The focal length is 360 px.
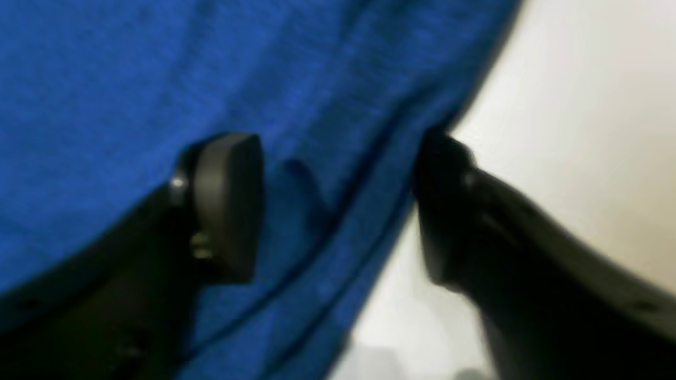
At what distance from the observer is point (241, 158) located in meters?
0.09

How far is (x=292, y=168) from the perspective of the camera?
10.1cm

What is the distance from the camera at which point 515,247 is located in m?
0.07

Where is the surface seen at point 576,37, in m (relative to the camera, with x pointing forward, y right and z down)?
(0.085, 0.060, -0.038)

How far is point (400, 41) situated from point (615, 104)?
55 millimetres

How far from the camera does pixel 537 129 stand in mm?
88

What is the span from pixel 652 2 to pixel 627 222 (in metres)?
0.05

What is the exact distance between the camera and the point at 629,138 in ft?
0.26

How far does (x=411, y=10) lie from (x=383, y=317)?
86 mm

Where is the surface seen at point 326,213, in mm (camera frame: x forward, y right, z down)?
(98, -3, 6)

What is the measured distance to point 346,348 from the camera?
101 millimetres

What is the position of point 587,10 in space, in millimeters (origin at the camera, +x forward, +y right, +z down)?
(84, 62, -45)

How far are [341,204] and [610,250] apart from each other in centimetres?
6.7

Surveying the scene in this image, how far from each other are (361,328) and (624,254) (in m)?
0.07

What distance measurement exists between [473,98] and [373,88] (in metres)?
0.03

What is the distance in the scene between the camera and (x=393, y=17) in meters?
0.10

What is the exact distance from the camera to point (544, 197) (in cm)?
8.8

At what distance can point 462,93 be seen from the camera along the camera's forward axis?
0.298 feet
